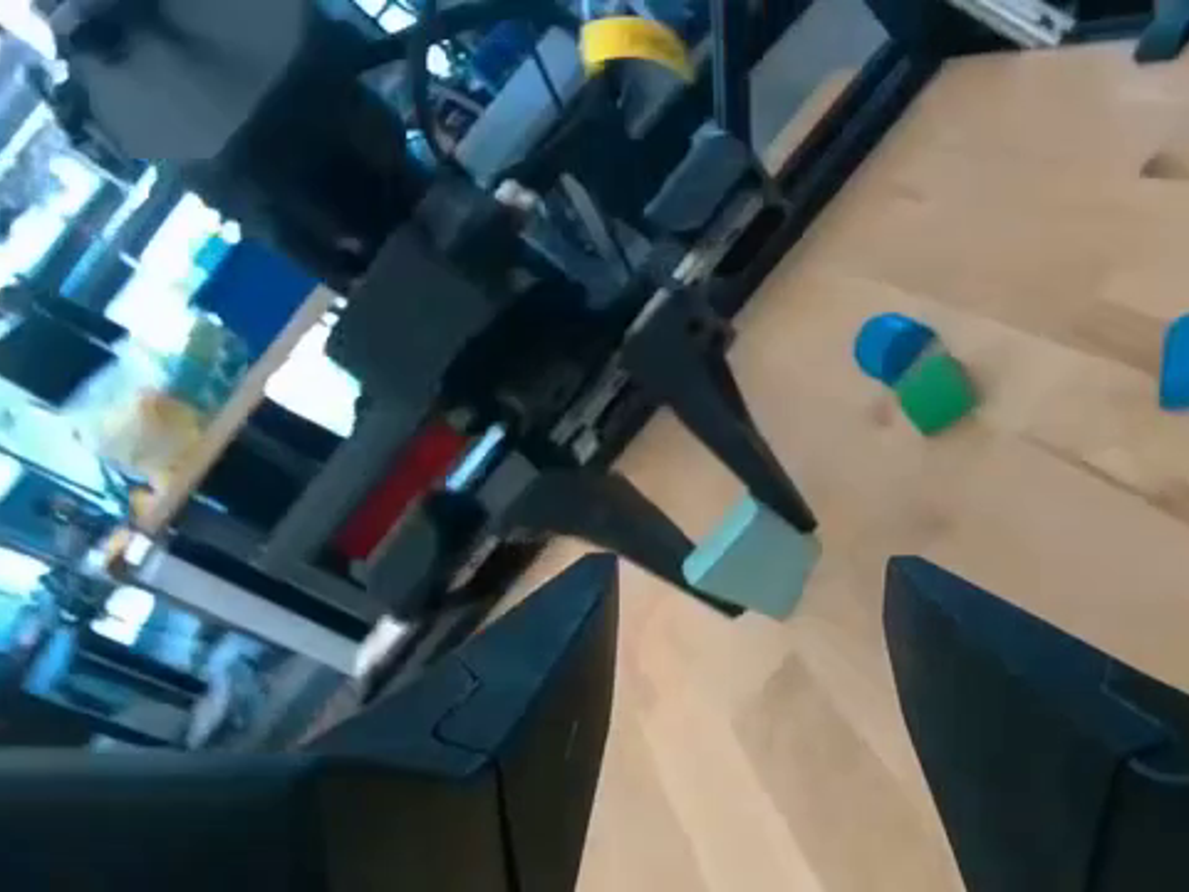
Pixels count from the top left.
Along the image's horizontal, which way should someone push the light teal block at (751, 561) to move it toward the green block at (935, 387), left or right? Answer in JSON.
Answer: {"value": "right"}
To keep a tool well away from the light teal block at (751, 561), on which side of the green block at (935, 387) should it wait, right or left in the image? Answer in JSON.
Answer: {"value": "right"}
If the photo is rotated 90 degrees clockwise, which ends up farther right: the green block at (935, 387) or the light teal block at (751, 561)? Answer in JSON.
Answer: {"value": "the green block"}
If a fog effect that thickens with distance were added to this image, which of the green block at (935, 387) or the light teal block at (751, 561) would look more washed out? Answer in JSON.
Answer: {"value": "the green block"}
